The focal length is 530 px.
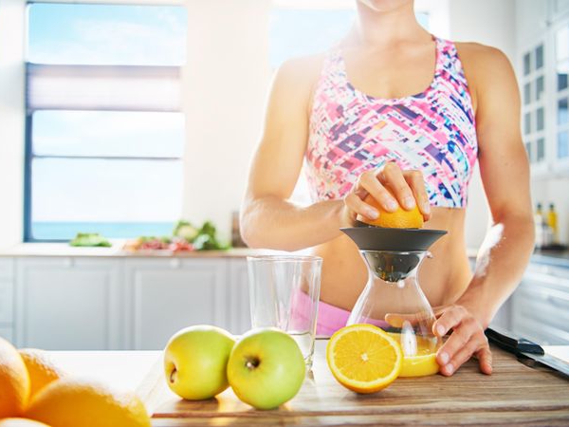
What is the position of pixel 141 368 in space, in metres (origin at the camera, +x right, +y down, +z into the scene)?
(-0.23, 0.25, 0.86)

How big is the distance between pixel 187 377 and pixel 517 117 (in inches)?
34.1

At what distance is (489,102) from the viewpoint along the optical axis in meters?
1.09

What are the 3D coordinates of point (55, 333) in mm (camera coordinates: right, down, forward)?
(-1332, 698, 3132)

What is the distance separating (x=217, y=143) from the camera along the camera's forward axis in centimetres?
374

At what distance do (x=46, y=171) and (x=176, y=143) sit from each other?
17.8 m

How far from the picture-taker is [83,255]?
10.1ft

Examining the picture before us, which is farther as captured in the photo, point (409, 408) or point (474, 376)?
point (474, 376)

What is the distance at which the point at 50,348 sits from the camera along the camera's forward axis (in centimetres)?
320

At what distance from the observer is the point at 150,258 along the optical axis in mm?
3119

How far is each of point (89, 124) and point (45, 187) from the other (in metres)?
2.99

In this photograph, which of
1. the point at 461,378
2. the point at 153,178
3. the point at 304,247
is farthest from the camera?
the point at 153,178

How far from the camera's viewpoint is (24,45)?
3.93m

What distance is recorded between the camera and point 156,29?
403 centimetres

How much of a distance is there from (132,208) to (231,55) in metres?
23.4

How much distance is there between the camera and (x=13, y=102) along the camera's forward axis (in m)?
3.79

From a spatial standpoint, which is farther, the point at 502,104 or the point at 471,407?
the point at 502,104

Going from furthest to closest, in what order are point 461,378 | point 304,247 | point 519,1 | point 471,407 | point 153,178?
point 153,178 → point 519,1 → point 304,247 → point 461,378 → point 471,407

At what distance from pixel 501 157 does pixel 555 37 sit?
95.4 inches

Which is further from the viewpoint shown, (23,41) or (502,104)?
(23,41)

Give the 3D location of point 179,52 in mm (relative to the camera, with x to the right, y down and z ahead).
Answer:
(-807, -1240, 4134)

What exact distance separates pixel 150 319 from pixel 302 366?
2.72 meters

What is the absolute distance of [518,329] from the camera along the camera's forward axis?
3.05 metres
